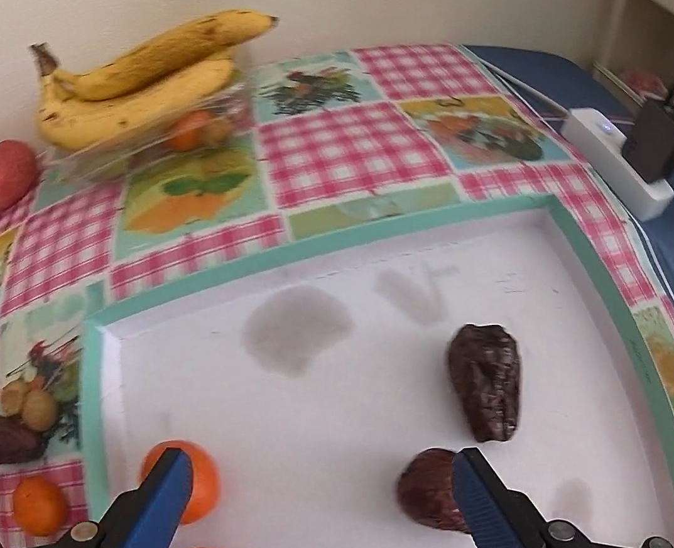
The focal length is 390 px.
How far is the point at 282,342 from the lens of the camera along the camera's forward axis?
20.1cm

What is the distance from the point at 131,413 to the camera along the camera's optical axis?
182 millimetres

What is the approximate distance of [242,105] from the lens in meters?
0.272

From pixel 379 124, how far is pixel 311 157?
73mm

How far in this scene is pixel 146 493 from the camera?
76 millimetres

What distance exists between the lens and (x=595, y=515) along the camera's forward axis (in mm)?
137

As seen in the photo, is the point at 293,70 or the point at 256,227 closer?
the point at 256,227

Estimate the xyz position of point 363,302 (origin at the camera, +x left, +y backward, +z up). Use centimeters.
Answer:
(-1.4, -21.1, -1.6)

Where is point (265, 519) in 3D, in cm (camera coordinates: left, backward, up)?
(3.3, -15.0, -11.2)

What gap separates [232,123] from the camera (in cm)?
29.3

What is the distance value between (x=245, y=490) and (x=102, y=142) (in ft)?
0.853

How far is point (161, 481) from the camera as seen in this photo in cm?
8.2

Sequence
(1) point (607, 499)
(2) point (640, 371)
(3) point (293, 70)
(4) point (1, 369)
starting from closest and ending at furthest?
(1) point (607, 499)
(2) point (640, 371)
(4) point (1, 369)
(3) point (293, 70)

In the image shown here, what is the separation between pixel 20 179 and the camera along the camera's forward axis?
0.304 metres

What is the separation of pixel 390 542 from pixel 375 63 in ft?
1.385

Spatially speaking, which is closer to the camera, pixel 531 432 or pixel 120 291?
pixel 531 432

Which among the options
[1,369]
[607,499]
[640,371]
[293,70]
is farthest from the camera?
[293,70]

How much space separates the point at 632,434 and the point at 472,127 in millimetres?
258

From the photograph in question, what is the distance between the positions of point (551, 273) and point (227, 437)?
0.213 metres

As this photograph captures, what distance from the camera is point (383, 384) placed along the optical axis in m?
0.185

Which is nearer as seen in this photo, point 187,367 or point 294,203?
point 187,367

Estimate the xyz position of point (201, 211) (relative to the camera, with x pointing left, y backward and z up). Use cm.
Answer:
(9.3, -25.5, 4.6)

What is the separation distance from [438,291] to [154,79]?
0.285 m
